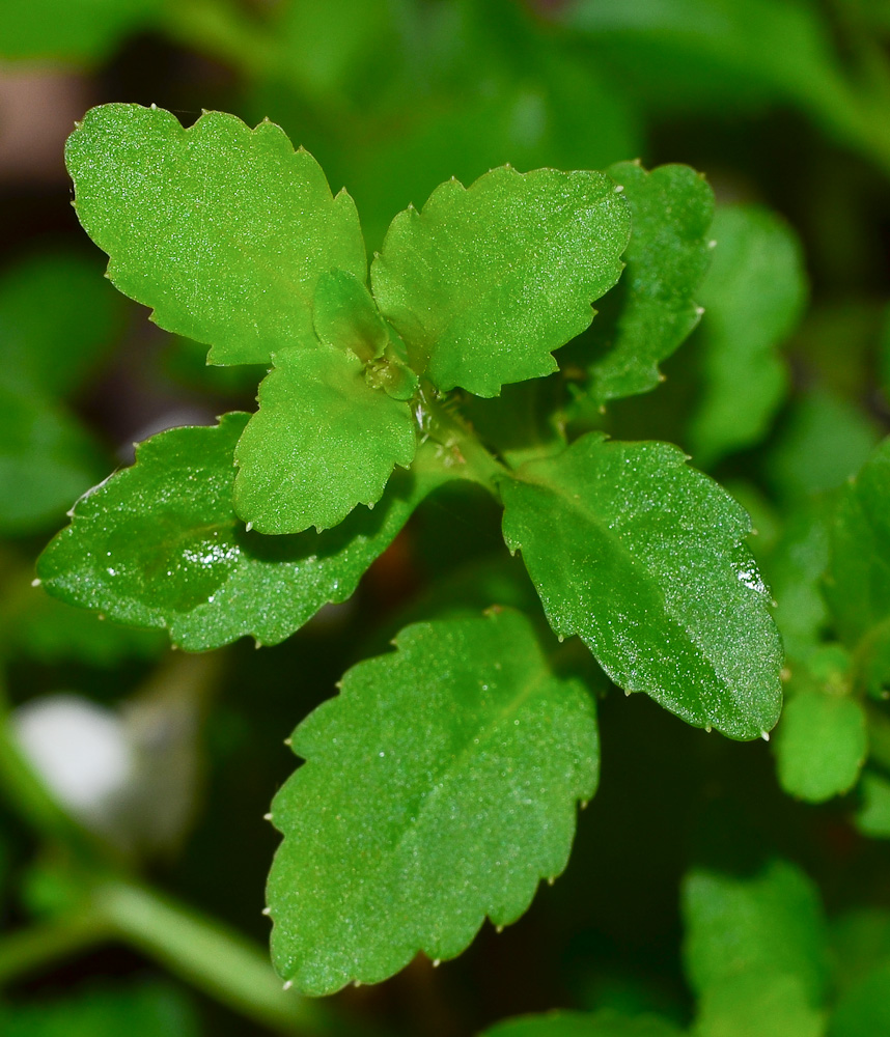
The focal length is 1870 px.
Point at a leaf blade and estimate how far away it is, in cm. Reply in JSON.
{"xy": [427, 800], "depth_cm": 14.5}
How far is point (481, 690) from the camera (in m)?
0.149
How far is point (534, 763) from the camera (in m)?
0.148
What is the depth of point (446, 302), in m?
0.138
